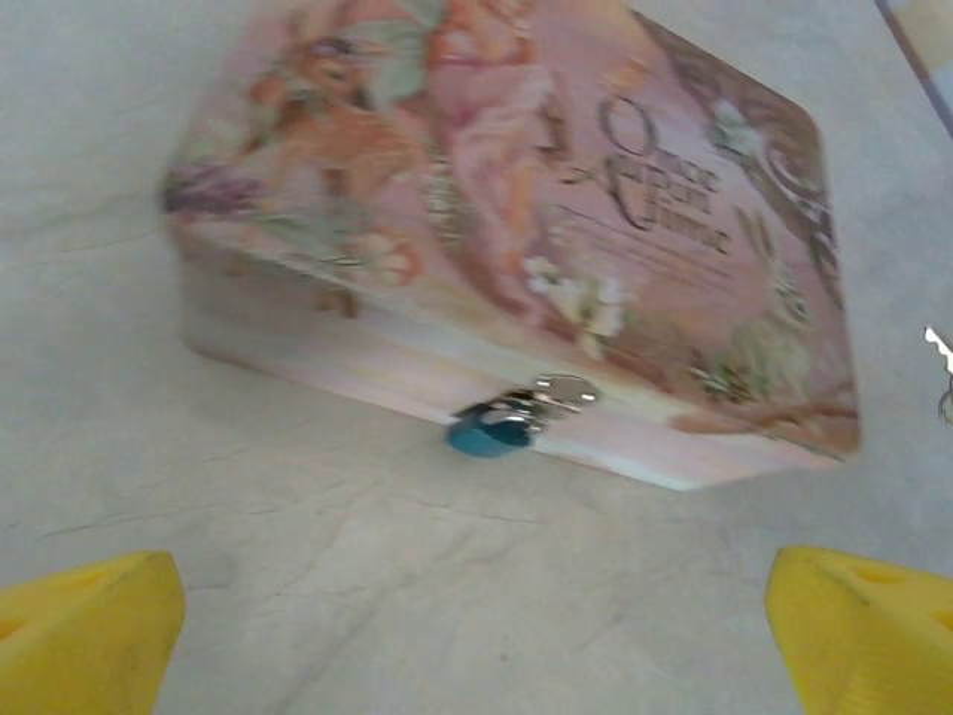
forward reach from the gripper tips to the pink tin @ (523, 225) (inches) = 4.5
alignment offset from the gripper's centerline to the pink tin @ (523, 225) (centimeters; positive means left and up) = -1.7, 3.0
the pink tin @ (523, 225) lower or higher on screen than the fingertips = higher
